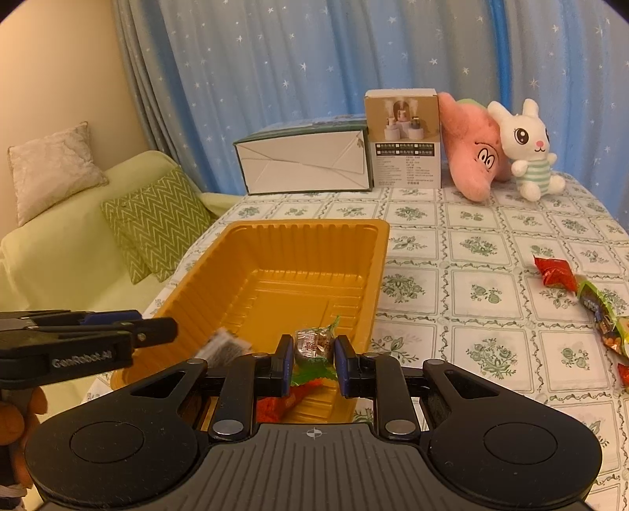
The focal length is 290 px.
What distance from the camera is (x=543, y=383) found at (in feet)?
0.629

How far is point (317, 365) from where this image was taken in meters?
0.128

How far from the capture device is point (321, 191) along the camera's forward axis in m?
0.569

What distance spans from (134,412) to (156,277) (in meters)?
1.168

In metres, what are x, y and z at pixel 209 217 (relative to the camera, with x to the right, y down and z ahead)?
(-0.453, -0.240, 1.211)

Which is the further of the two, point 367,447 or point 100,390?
point 100,390

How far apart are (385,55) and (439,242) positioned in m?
0.584

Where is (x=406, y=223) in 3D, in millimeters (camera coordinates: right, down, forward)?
(142, -75, 431)

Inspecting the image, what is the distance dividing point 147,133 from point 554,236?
1.708m

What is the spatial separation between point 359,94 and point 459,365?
2.684 ft

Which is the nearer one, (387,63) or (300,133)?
(300,133)

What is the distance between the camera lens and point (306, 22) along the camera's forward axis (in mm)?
626

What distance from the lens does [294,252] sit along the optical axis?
374mm

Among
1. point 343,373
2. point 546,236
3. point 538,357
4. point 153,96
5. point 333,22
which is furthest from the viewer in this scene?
point 153,96

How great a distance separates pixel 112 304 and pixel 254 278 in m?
0.937

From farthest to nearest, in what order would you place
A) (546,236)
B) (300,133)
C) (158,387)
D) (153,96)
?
(153,96) > (300,133) > (546,236) > (158,387)

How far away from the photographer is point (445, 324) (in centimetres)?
27.5

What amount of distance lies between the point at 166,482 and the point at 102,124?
5.455ft

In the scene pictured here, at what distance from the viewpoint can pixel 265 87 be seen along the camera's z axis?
2.813ft

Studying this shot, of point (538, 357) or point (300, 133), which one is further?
point (300, 133)

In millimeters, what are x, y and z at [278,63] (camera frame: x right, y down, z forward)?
(-111, -664, 760)

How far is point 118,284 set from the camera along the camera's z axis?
1.065 m

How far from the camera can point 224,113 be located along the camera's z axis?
41.09 inches
